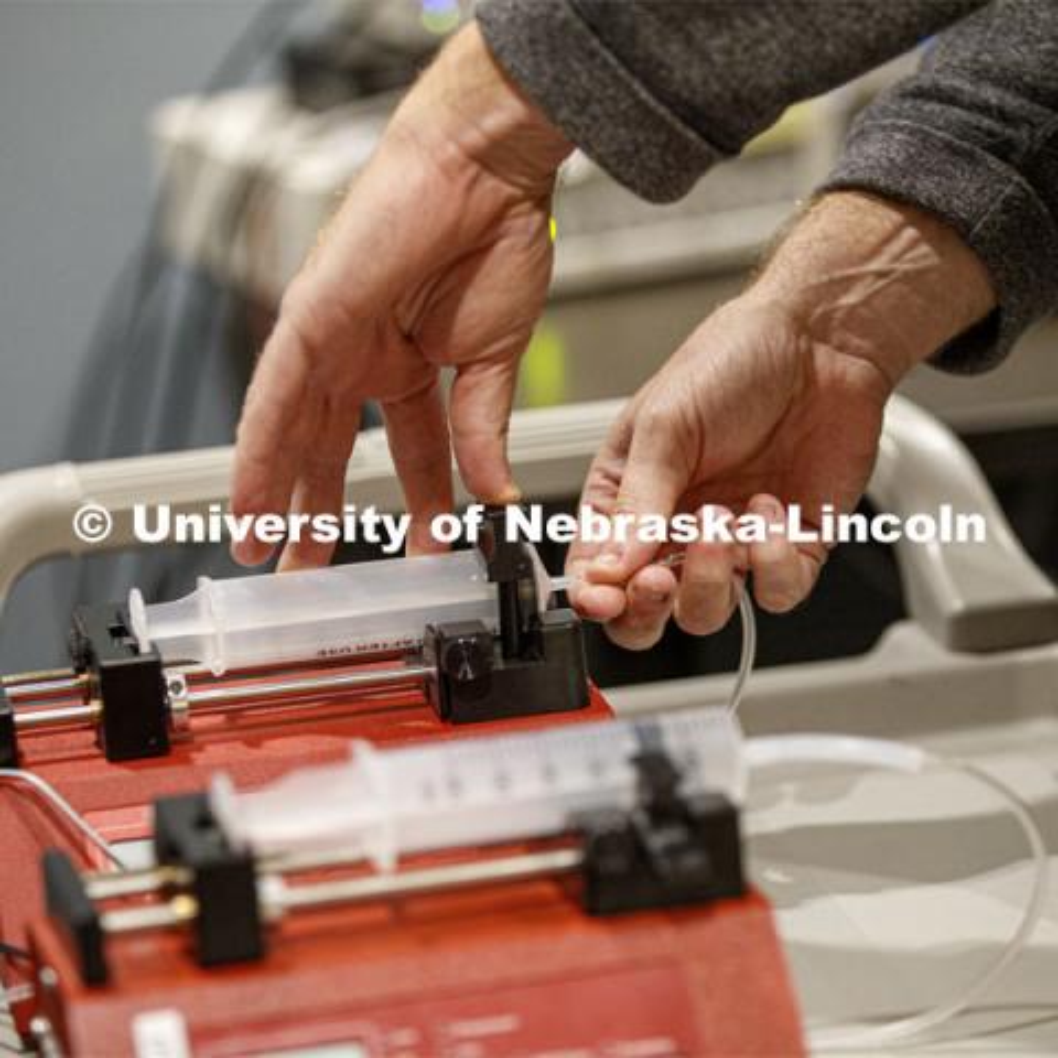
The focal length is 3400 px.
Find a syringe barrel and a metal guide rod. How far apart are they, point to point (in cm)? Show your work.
Syringe barrel: pixel (479, 787), depth ≈ 95.2 cm
Metal guide rod: pixel (351, 889), depth ≈ 94.3 cm
Difference in the image plane ≈ 4.5 cm
Depth difference = 95.2 - 94.3 = 0.9 cm
Total distance = √(difference in the image plane² + depth difference²) = √(4.5² + 0.9²) = 4.6 cm
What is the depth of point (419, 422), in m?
1.28
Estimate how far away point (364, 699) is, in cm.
115.8
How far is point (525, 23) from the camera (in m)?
1.10
